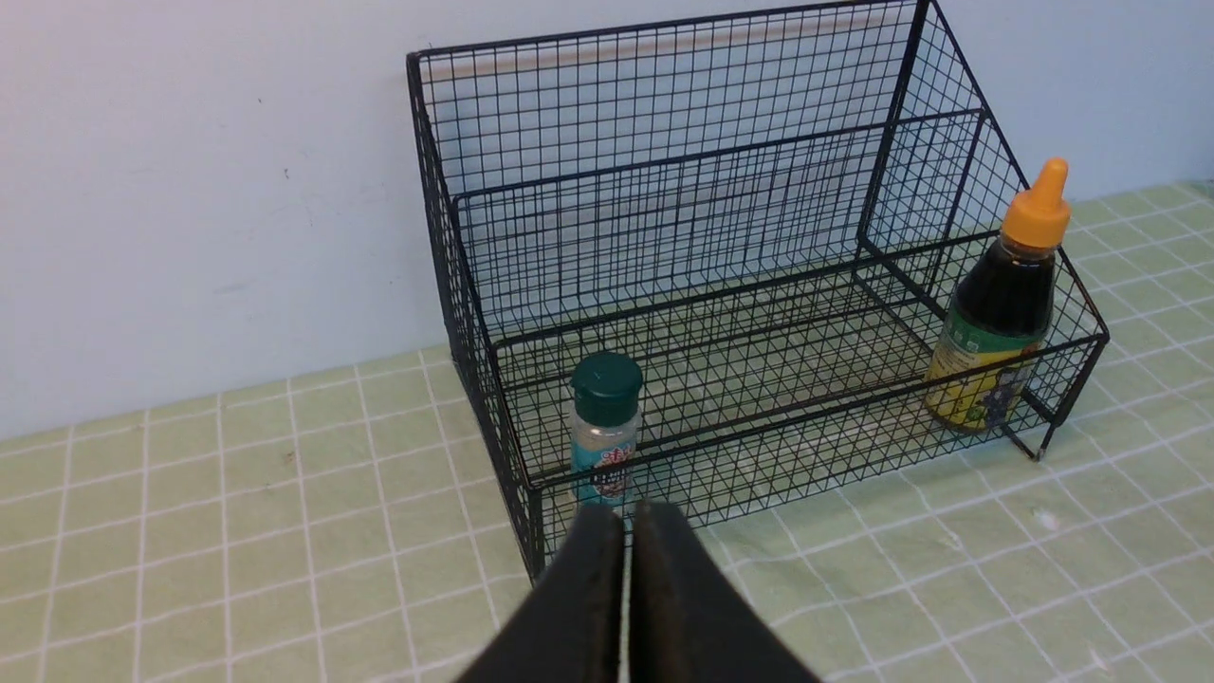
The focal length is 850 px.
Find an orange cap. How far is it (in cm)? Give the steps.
Position in the image: (1039, 212)
Edges: (1027, 246), (1059, 158)
Size in the image = sqrt((1059 - 1027)^2 + (246 - 158)^2) = 94 px
Real size: about 4.9 cm
Depth = focal length * real size / size in the image = 850 * 4.9 / 94 = 44.3 cm
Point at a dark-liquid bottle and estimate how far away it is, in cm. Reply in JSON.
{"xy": [1001, 306], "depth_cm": 50.8}
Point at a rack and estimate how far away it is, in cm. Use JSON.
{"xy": [723, 186], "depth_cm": 66.3}
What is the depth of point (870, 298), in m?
0.726
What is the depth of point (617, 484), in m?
0.516
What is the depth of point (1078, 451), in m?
0.615
